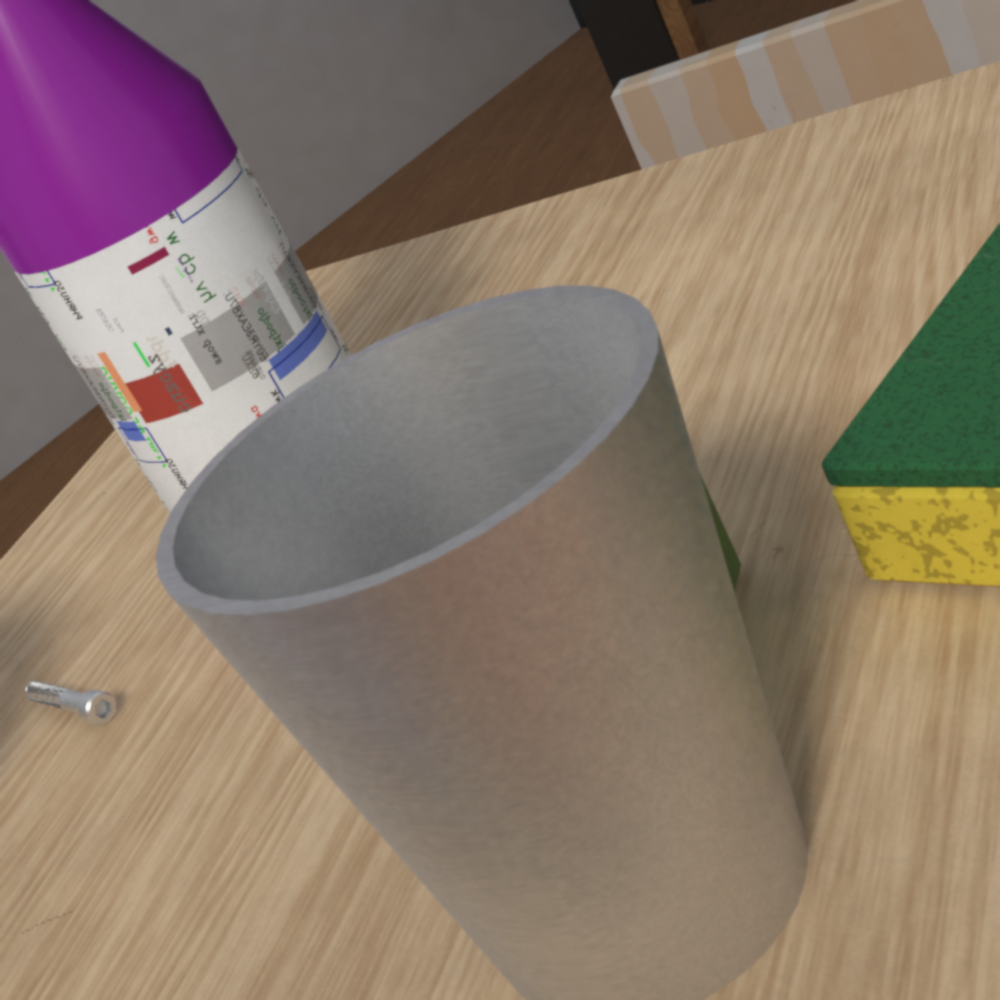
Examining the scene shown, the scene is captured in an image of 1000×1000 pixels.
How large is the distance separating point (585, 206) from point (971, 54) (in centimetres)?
91.7

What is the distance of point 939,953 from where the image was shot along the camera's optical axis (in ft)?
0.853

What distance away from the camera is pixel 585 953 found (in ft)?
0.866

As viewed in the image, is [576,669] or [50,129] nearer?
[576,669]

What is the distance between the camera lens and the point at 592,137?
3285 mm

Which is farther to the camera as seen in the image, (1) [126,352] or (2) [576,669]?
(1) [126,352]

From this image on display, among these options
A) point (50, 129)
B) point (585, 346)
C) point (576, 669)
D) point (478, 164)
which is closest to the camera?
point (576, 669)

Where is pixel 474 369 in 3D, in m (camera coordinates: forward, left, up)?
(0.290, 0.004, 0.023)

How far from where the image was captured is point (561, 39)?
400.9cm

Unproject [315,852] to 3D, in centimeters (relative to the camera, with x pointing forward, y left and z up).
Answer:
(35.4, 4.0, -7.6)

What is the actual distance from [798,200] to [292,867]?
290 mm

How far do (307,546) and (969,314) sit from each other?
0.525ft

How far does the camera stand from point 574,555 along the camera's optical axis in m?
0.225

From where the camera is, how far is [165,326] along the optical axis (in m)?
0.399

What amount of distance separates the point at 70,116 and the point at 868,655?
0.216 metres

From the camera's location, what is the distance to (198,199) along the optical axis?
0.394m

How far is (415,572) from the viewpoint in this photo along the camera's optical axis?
0.711 ft
